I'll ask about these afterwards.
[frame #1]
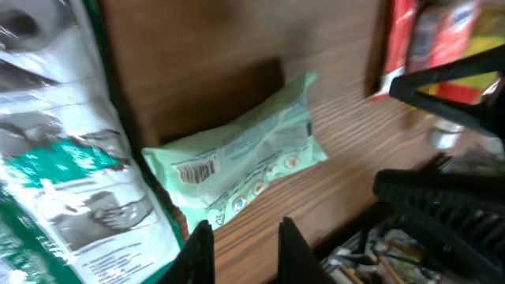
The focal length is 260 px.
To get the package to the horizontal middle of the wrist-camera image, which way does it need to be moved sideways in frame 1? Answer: Right.
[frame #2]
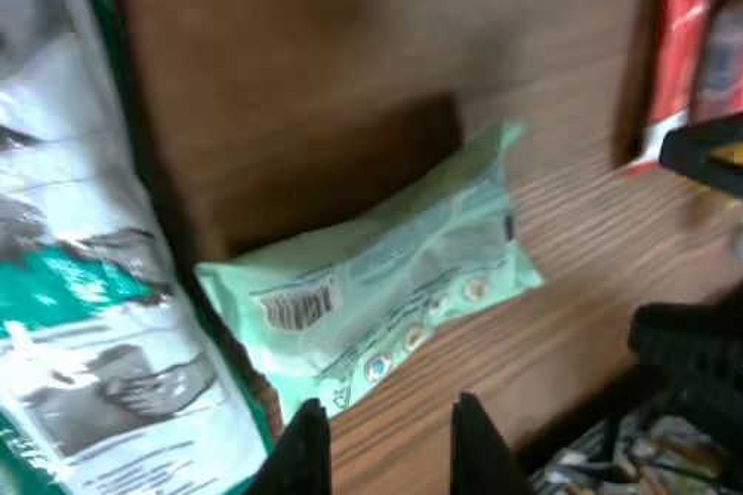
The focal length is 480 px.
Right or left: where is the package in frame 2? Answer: Left.
